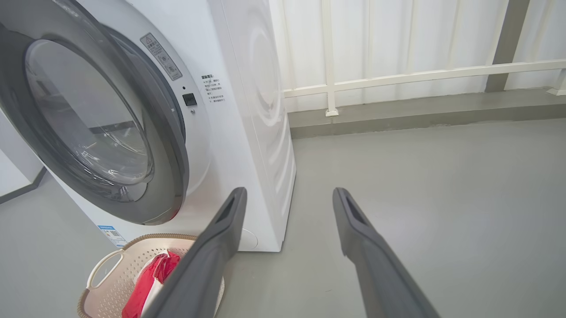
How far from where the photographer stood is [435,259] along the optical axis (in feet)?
1.801

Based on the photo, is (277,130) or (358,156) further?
(358,156)

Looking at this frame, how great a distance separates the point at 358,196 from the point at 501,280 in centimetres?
42.8

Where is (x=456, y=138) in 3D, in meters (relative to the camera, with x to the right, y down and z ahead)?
(0.826, -0.185, 1.005)

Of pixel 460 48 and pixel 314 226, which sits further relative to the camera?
pixel 460 48

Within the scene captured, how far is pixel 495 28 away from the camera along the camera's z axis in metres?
0.998

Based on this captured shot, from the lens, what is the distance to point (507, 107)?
1013mm

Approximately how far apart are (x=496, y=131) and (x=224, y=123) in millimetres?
1274

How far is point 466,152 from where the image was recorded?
897 millimetres

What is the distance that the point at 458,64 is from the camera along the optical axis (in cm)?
110.6

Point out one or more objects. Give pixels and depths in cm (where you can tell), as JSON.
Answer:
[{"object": "door", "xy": [174, 176]}, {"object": "white railing", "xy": [398, 77], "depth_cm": 113.4}]

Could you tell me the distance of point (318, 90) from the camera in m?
1.236

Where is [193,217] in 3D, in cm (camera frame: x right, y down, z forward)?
(-23.8, 11.0, 57.9)

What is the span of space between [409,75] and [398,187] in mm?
707

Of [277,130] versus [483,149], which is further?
[483,149]

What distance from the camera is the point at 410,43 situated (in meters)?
1.071

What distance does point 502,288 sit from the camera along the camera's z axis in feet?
1.505

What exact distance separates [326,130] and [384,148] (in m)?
0.330
